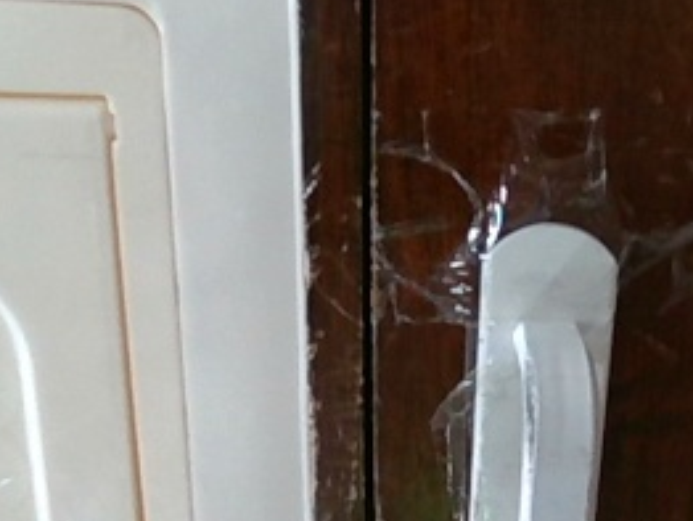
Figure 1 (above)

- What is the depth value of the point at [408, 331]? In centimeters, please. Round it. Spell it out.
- Twenty-three centimetres.
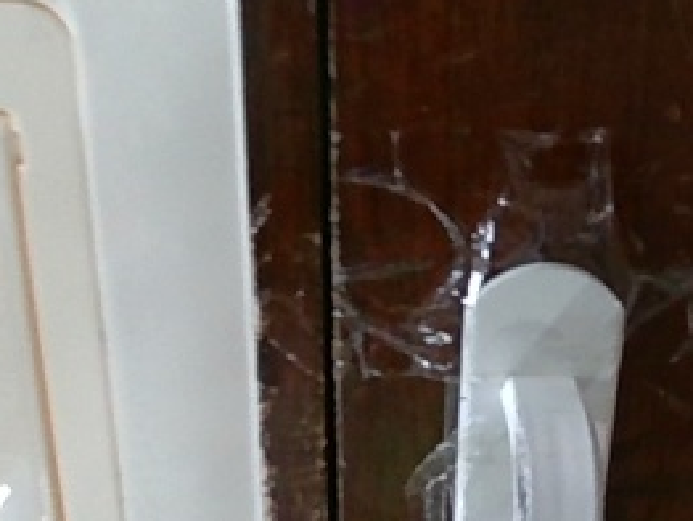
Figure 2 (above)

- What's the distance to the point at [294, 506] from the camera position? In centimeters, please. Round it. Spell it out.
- Twenty-one centimetres.
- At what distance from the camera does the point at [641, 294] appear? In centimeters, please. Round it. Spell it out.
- Nineteen centimetres.
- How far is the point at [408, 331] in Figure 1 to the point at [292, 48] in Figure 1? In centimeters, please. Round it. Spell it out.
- Six centimetres.
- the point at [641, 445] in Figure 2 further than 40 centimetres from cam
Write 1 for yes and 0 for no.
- 0
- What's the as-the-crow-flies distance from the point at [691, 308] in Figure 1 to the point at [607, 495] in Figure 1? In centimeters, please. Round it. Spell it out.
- Five centimetres.
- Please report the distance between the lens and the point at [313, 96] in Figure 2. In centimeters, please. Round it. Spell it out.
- Eighteen centimetres.
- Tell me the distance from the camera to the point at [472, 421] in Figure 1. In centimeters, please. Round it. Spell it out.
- Twenty-three centimetres.
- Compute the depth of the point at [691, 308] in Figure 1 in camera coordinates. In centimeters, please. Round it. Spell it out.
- Twenty-two centimetres.
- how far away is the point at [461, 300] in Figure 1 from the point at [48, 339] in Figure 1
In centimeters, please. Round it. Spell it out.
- Nine centimetres.
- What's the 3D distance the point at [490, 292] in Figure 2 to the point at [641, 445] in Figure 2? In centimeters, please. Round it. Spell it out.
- Five centimetres.
